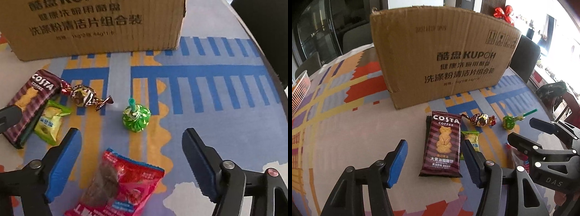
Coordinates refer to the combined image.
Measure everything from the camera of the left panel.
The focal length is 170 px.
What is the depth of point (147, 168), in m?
0.125
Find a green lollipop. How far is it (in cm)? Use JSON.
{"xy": [136, 117], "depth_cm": 14.0}
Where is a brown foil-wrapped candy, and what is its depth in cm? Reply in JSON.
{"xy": [84, 96], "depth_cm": 16.2}
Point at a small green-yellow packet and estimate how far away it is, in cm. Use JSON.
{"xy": [50, 121], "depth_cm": 15.0}
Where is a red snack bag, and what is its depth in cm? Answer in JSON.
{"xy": [118, 194], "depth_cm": 10.9}
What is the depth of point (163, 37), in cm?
19.0
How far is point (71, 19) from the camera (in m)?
0.165
